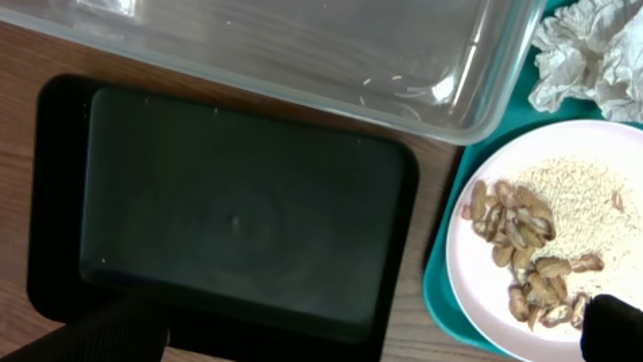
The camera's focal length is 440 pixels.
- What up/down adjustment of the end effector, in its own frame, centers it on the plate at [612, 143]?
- 53 mm down
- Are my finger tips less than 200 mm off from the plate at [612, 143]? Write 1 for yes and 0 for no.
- 0
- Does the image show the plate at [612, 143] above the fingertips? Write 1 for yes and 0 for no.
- 1
